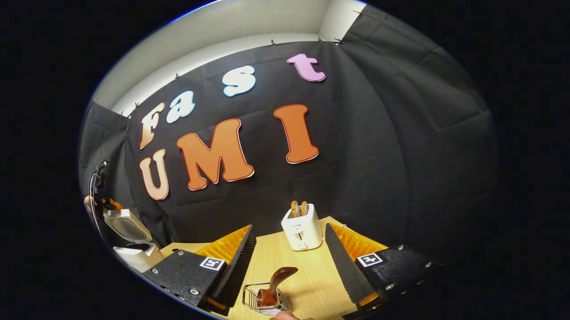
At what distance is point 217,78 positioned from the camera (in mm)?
619

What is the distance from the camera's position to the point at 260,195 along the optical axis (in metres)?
0.64

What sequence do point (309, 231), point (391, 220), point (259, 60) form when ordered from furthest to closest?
1. point (259, 60)
2. point (391, 220)
3. point (309, 231)

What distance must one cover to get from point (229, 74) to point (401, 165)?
1.07m

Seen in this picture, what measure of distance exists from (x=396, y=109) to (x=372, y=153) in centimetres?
30.5

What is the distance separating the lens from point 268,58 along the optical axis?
64.6 cm

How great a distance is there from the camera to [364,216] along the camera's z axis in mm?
613

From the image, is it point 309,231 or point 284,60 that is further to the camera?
point 284,60

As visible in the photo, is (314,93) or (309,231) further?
(314,93)

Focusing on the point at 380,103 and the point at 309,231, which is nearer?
the point at 309,231

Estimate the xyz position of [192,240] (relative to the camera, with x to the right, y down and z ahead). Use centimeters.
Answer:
(-55.4, 51.5, 57.6)

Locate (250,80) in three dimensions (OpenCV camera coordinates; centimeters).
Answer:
(-19.5, -51.7, 63.6)

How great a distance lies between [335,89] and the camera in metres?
0.69

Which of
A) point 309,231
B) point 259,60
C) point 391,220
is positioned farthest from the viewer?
point 259,60

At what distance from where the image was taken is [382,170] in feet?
1.89

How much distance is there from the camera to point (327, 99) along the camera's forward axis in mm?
683

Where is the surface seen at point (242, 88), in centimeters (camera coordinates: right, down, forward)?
(-23.1, -44.9, 63.0)

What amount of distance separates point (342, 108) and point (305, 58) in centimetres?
47.2

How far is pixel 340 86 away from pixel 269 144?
1.863 feet

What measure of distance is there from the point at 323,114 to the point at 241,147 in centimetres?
45.0

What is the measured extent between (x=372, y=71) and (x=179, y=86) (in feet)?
3.94

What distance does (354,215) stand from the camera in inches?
25.20

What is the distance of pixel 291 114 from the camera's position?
646 millimetres
